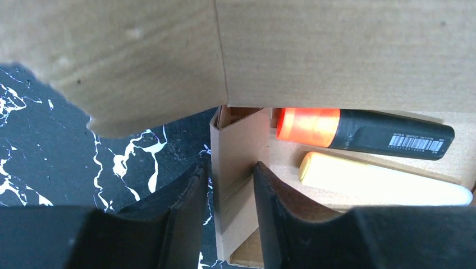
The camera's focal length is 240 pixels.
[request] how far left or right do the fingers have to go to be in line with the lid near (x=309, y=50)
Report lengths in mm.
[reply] right by 27 mm
